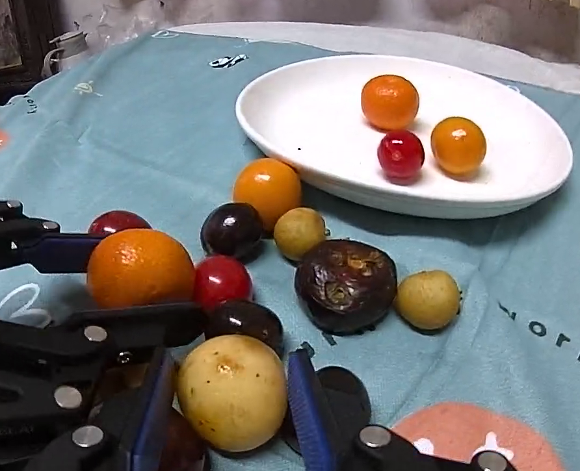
Given the yellow fruit at pixel (232, 400) and pixel (298, 280), return the one farther from the camera. Answer in a sentence.

Pixel (298, 280) sits farther back.

Is it more than 7 inches from the camera to pixel (40, 386)? (Y/N)

N

How far does the camera sit from pixel (321, 190)? Answer in a sentence.

The camera is 9.6 inches from pixel (321, 190).

Estimate depth: pixel (169, 247). Tell me briefly.

5.8 inches or so.

Quick one: depth of pixel (221, 80)? Tell me briefly.

16.3 inches, roughly.

Which sits further from the lens, pixel (535, 381) or pixel (452, 147)? Answer in a sentence.

I'd go with pixel (452, 147).

